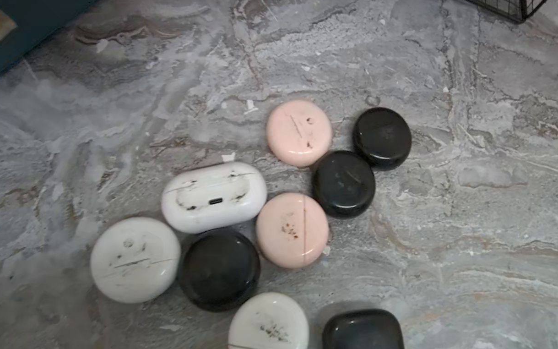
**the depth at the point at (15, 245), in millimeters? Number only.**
216

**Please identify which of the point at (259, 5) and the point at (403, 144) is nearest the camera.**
point at (403, 144)

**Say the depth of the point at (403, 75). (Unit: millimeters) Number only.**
271

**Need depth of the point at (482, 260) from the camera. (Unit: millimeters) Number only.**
212

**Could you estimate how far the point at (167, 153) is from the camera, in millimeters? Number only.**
240

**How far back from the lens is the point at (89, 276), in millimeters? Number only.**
209

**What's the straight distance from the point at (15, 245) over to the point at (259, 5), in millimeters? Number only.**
241

